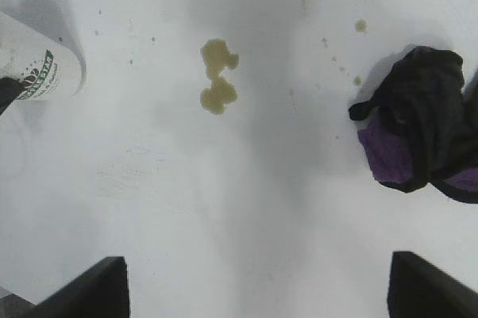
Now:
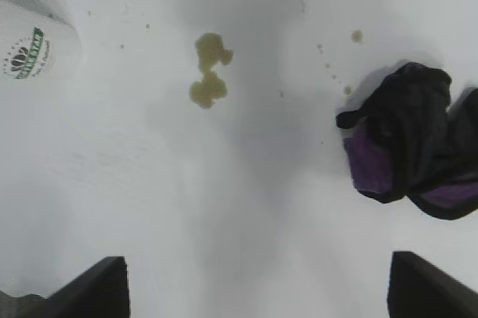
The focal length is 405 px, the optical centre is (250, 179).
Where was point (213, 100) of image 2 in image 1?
[224, 105]
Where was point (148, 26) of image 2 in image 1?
[153, 39]
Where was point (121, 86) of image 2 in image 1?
[132, 102]
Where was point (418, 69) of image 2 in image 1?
[426, 52]
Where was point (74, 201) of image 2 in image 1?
[98, 218]
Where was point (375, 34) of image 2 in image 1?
[380, 21]
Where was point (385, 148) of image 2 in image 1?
[401, 136]
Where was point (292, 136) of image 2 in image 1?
[306, 133]
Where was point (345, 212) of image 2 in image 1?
[366, 206]
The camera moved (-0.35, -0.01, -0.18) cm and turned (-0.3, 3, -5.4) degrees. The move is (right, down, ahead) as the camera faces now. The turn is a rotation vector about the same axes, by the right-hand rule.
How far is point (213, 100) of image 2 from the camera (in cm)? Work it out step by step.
Same point in image 1: (224, 105)
Lens distortion: small
Corrected for the turn = (224, 105) rotated by (0.3, -3, 5.4) degrees = (210, 99)
Disparity in x = 210 - 213 = -3 px, too small to triangulate
Depth: about 35.4 cm
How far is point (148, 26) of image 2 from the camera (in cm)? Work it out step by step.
Same point in image 1: (153, 39)
Lens distortion: small
Corrected for the turn = (153, 39) rotated by (0.3, -3, 5.4) degrees = (144, 25)
Disparity in x = 144 - 148 = -4 px, too small to triangulate
Depth: about 37.8 cm
